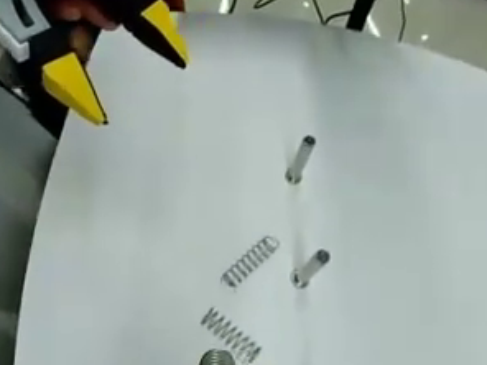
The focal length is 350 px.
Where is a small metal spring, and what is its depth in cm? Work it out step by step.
Pixel: (264, 250)
Endpoints: (226, 283), (274, 238)
Size in the image = sqrt((274 - 226)^2 + (283 - 238)^2) = 66 px
True size ≈ 5.7 cm
Depth = focal length * true size / size in the image = 350 * 5.7 / 66 = 30.2 cm
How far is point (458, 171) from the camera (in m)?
0.344
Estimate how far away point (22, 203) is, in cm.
30.2
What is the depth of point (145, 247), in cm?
28.9
